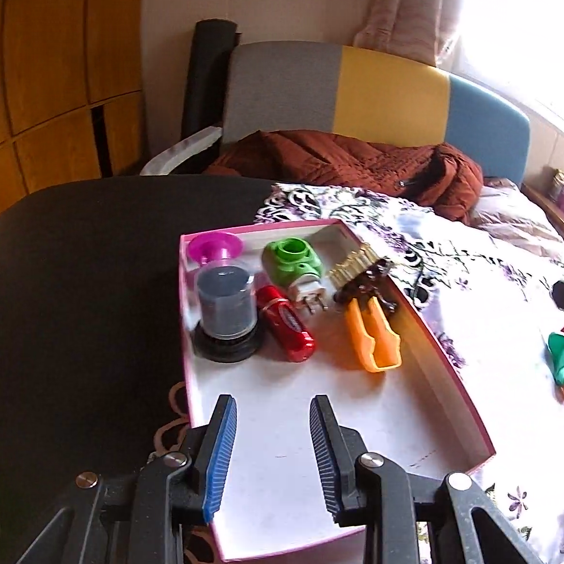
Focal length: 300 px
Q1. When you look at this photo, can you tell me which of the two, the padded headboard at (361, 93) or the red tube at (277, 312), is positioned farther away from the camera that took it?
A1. padded headboard

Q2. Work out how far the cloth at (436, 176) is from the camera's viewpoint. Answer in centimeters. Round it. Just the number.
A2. 61

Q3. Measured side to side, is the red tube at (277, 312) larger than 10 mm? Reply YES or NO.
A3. YES

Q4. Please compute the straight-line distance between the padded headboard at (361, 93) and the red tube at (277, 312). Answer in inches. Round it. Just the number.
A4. 36

